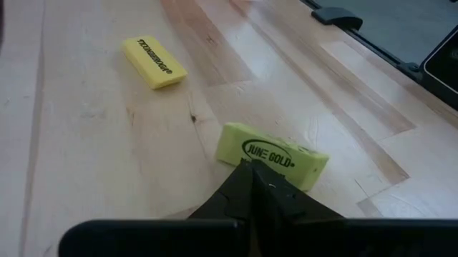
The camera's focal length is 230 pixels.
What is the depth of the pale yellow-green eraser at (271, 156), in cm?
10.2
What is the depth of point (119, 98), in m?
0.117
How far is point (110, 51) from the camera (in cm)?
13.9
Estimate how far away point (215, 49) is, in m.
0.163
